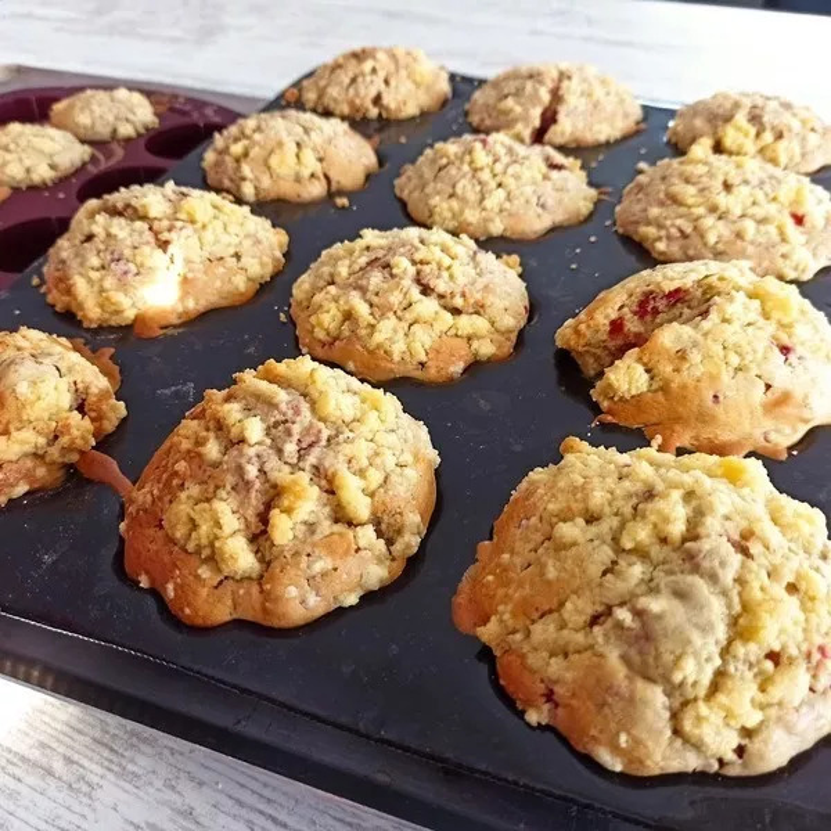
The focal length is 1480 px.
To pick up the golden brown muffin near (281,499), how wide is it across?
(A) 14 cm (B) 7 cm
B
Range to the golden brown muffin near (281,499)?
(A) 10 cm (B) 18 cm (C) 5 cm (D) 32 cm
D
